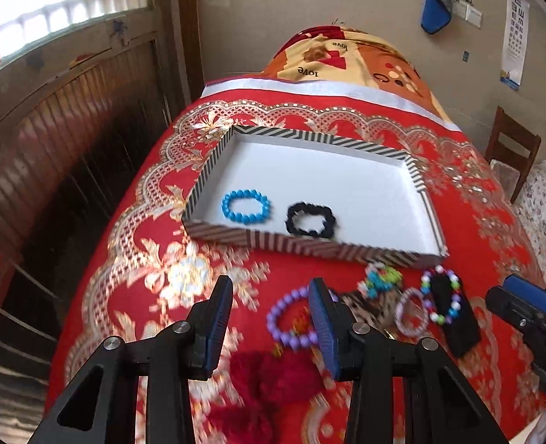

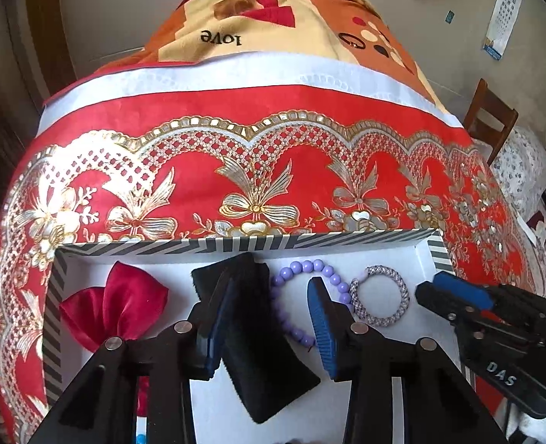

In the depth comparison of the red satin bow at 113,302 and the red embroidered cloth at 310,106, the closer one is the red satin bow.
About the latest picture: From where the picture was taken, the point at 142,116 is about 19.5 centimeters away.
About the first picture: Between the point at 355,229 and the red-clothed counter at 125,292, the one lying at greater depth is the point at 355,229.
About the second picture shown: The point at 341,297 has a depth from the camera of 17.5 centimeters.
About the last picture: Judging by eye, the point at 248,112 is 22.0 centimeters from the camera.
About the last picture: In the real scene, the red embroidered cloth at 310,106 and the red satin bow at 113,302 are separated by 25.4 centimeters, point to point.
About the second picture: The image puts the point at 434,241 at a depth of 19.4 centimeters.
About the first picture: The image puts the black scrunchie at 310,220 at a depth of 30.9 centimeters.
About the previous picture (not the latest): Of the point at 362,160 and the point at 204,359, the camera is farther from the point at 362,160.
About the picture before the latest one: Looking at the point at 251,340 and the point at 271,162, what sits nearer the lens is the point at 251,340.
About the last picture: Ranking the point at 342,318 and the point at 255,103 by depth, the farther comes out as the point at 255,103.
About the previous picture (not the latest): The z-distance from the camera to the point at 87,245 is 36.8 centimeters.
